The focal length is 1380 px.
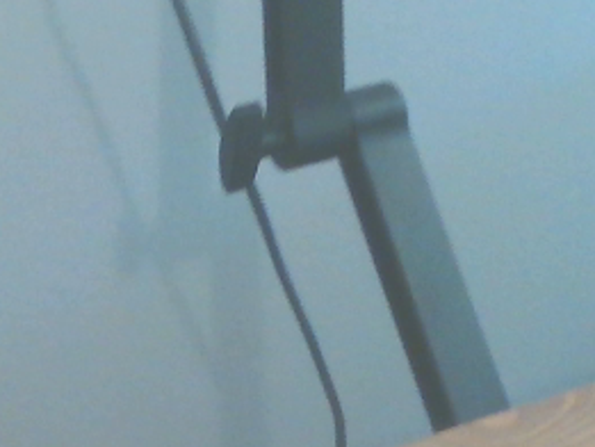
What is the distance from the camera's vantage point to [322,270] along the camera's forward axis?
2.528 ft

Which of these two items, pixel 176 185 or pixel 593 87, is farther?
pixel 593 87

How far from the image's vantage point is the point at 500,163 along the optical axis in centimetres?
81.6

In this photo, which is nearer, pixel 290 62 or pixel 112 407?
pixel 290 62

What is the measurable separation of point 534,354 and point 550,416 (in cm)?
46.3

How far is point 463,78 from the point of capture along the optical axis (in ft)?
2.522

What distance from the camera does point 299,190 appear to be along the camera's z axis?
734 mm

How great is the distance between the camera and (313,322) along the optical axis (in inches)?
31.00

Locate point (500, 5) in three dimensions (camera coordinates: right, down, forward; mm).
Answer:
(108, -117, 756)

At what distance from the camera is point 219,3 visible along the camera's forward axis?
0.666 meters

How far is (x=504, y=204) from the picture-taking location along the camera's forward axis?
2.738 ft

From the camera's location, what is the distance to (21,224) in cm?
66.5

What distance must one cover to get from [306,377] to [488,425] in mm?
371

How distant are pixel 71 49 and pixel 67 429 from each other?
0.733ft

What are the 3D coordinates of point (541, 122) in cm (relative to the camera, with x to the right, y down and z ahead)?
(14.0, -5.9, 81.6)

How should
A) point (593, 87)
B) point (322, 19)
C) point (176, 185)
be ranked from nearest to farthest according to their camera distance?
1. point (322, 19)
2. point (176, 185)
3. point (593, 87)

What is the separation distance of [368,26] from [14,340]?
243 mm

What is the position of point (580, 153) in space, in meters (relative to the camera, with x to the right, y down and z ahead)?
(0.168, -0.042, 0.846)

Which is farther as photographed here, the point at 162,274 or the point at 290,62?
the point at 162,274

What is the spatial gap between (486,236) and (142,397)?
9.13 inches

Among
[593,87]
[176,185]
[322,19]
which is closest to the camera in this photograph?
[322,19]

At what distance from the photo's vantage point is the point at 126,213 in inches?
27.32

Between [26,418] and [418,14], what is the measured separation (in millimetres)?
297
